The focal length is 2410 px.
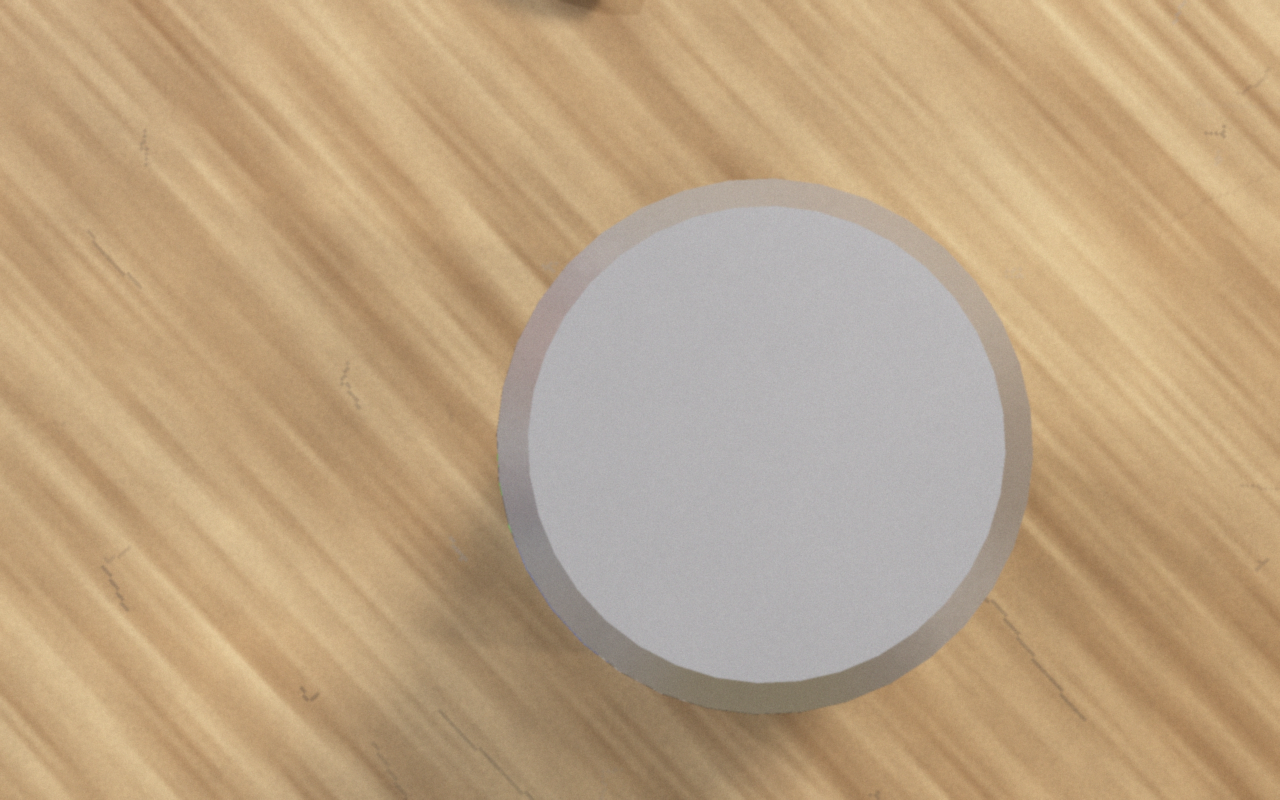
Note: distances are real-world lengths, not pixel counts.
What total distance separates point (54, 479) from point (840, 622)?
0.18 m

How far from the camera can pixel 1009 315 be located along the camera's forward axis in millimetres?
415

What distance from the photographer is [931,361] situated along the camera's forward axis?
11.52 inches

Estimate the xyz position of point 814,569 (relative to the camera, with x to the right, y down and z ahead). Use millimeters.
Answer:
(21, 21, 291)

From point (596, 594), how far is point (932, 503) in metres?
0.04

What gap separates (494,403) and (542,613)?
3.7 centimetres

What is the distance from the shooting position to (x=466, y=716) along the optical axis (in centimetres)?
41.1

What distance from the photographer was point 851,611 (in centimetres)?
29.1

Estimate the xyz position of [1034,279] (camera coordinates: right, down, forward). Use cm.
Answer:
(6.8, -2.1, 41.6)

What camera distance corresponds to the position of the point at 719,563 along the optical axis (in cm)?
29.1

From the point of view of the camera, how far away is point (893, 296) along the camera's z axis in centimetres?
29.3

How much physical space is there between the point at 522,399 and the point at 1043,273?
5.90 inches

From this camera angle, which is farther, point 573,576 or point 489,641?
point 489,641

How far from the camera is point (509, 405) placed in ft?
0.97

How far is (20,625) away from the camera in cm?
41.2

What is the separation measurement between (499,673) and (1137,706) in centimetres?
10.9

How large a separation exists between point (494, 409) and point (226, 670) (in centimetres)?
6.4

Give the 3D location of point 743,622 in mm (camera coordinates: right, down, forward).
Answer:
(13, 27, 291)

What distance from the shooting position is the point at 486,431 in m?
0.41

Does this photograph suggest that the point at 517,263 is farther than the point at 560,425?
Yes
